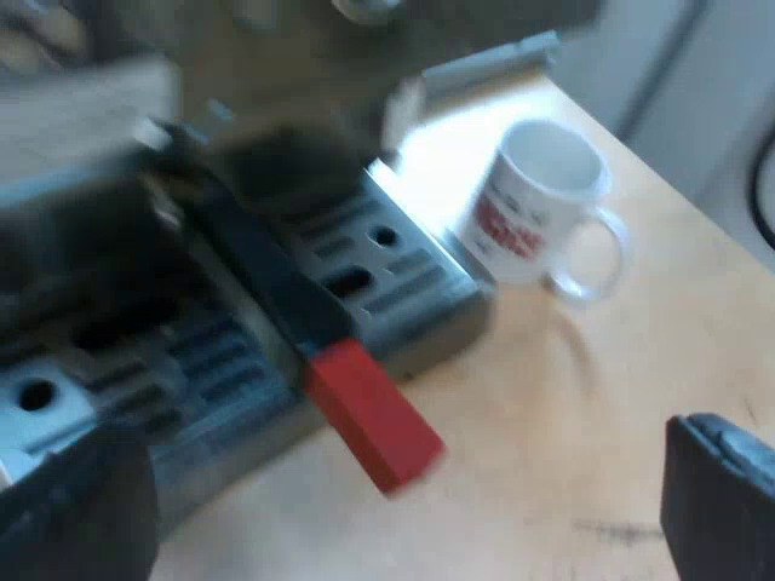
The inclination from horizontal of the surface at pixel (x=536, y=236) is 78 deg.
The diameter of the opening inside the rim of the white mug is 7 cm.
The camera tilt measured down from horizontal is 49 deg.
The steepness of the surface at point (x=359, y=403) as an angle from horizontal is 3 deg.
